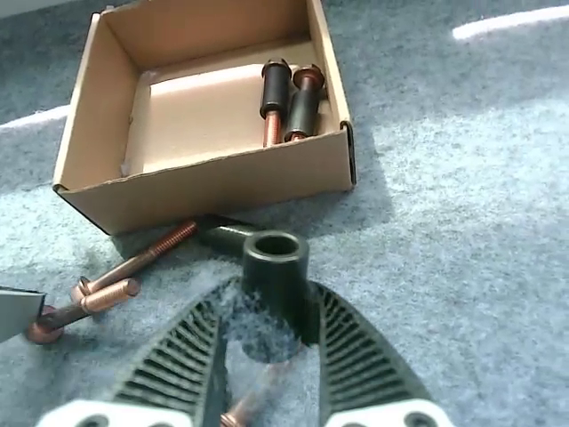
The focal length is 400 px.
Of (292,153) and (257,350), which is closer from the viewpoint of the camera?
(257,350)

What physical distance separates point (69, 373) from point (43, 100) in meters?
0.23

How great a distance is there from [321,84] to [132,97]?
143mm

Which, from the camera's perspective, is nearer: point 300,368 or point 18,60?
point 300,368

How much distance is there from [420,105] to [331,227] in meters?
0.10

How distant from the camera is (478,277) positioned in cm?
19.2

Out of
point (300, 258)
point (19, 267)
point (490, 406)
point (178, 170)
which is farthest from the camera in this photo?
point (19, 267)

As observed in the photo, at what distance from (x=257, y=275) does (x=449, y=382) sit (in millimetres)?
116

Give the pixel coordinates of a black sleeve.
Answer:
[276,258]

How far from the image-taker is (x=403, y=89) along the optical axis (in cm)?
26.2

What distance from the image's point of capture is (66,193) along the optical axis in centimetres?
20.0

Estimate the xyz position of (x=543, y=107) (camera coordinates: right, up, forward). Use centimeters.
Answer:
(14.6, 6.3, 23.6)

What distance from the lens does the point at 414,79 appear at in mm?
265

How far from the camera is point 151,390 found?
0.08 m

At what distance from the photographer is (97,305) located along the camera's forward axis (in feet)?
0.66

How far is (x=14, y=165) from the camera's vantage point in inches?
11.44

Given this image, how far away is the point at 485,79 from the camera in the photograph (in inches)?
10.01

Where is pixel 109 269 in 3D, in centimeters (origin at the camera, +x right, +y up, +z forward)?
(-10.0, -3.0, 21.9)
